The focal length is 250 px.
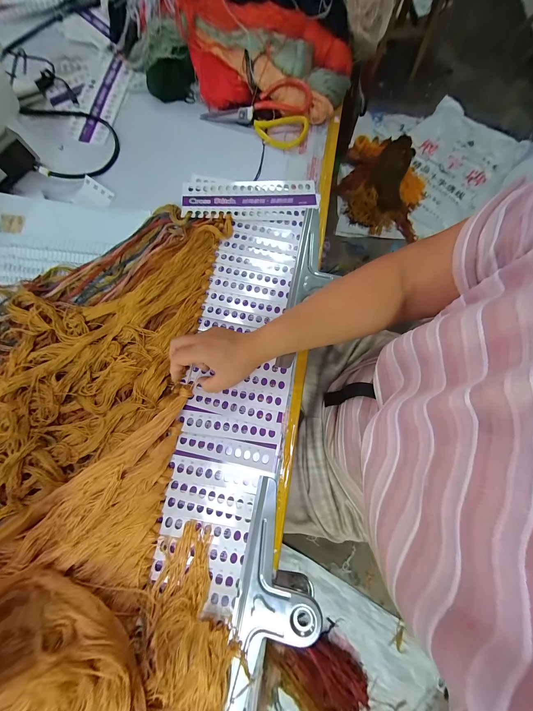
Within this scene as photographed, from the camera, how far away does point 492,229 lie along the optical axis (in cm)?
21.1

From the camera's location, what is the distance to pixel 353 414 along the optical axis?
14.29 inches

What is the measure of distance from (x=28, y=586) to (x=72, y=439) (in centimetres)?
15.2

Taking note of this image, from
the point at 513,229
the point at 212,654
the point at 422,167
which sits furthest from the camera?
the point at 422,167

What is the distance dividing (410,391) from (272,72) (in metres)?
0.60

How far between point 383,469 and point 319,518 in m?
0.25

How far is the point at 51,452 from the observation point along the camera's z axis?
0.33m

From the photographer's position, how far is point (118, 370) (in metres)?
0.36

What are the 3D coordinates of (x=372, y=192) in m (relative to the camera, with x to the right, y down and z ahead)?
(0.457, -0.701, 1.086)

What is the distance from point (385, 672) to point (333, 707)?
0.602 ft

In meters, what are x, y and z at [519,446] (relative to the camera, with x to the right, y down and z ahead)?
(0.160, 0.057, 0.159)

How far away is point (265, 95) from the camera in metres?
0.48

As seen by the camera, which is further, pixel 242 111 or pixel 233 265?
pixel 242 111

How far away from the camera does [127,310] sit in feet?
1.27

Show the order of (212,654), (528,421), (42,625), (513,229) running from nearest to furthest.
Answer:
(528,421)
(513,229)
(42,625)
(212,654)

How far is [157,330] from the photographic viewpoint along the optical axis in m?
0.39

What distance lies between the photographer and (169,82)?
1.639 feet

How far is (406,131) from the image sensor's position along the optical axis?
125.1cm

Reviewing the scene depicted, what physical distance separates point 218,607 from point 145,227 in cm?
57.4

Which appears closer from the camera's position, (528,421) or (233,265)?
(528,421)

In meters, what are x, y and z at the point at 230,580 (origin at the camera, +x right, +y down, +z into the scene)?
(-0.046, 0.290, 0.325)

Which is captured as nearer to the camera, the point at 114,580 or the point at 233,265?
the point at 114,580

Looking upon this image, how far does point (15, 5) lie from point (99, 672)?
120.8cm
